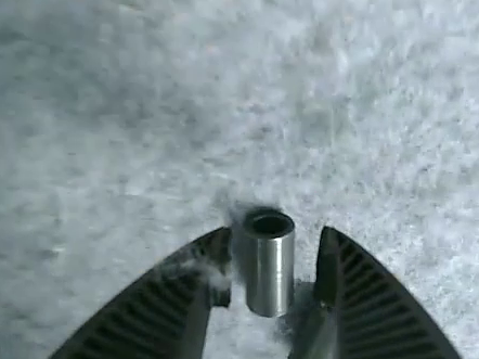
Q1. For my lab report, what is the width of the upright metal sleeve? No need to be exact.
A1. Looks like 17 mm.

Q2. Figure out the length of the upright metal sleeve. No need to be exact.
A2. It's about 39 mm long.

